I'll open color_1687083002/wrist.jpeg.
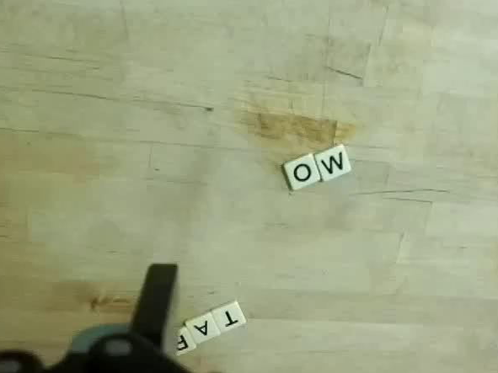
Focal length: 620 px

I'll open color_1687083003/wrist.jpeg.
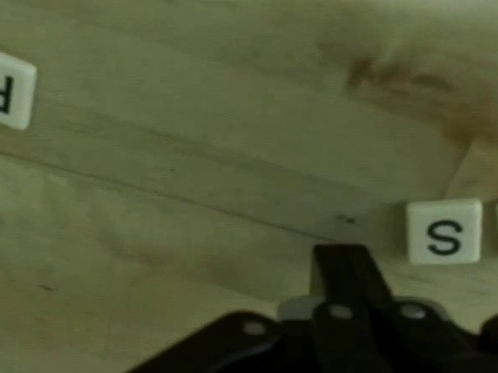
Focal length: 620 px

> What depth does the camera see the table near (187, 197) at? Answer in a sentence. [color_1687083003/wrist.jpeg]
The table near (187, 197) appears at a camera distance of 17.6 centimeters.
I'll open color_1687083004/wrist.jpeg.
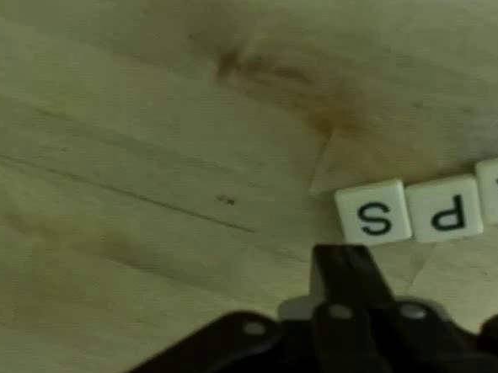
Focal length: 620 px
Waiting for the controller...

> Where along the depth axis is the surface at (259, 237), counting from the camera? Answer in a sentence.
Looking through the camera, the surface at (259, 237) is about 19.0 centimeters away.
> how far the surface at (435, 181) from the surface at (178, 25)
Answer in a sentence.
The 3D distance between the surface at (435, 181) and the surface at (178, 25) comes to 8.0 centimeters.
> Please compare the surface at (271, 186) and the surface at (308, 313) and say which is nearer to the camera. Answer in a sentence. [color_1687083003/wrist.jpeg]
Of the surface at (271, 186) and the surface at (308, 313), nearest the camera position is the surface at (308, 313).
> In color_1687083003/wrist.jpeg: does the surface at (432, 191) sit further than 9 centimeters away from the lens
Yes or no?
Yes
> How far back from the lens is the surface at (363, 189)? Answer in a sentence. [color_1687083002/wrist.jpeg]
The surface at (363, 189) sits 39.5 centimeters from the camera.
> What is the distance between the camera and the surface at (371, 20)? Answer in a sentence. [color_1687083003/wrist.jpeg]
The distance between the lens and the surface at (371, 20) is 14.5 centimeters.
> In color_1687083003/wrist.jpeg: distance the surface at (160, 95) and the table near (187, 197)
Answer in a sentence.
The distance from the surface at (160, 95) to the table near (187, 197) is 3.1 centimeters.
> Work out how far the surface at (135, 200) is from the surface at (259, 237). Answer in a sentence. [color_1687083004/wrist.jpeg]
The actual distance between the surface at (135, 200) and the surface at (259, 237) is close to 4.0 centimeters.
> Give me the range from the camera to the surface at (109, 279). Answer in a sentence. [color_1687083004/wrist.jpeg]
The estimated depth of the surface at (109, 279) from the camera is 20.6 centimeters.
